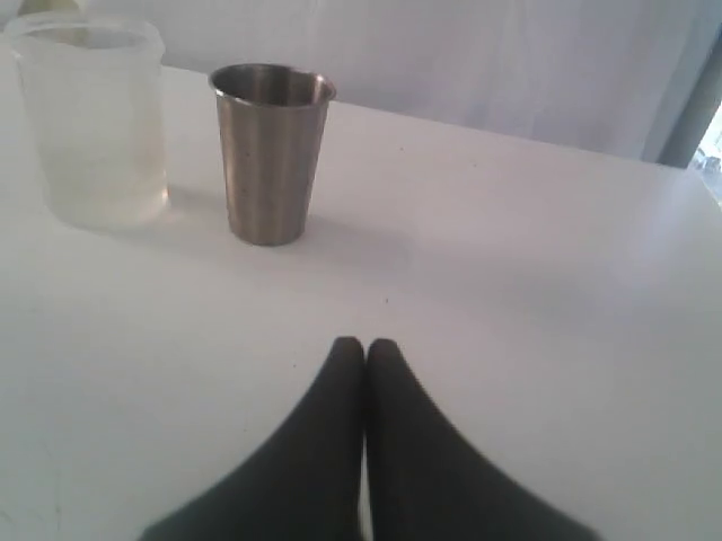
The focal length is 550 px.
Between the frosted cup at column 96, row 117 and the steel tumbler at column 271, row 153, the distance is 125 millimeters.
The photo places the steel tumbler at column 271, row 153 at a depth of 387 millimeters.
From the lens, the frosted cup at column 96, row 117 is about 391 millimeters away.
From the camera, the surface at column 501, row 210 is more distant than the surface at column 522, row 414 by 226 millimeters.
Measured from the camera, the surface at column 686, row 27 is 654 millimeters away.
